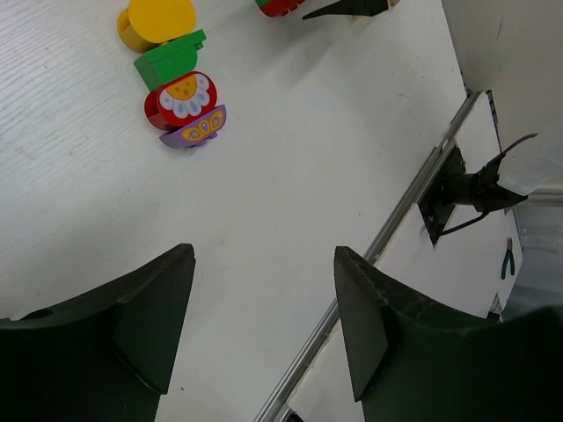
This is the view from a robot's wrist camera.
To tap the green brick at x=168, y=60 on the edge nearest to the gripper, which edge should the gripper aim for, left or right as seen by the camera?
right

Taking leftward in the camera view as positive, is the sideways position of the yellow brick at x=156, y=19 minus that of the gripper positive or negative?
positive

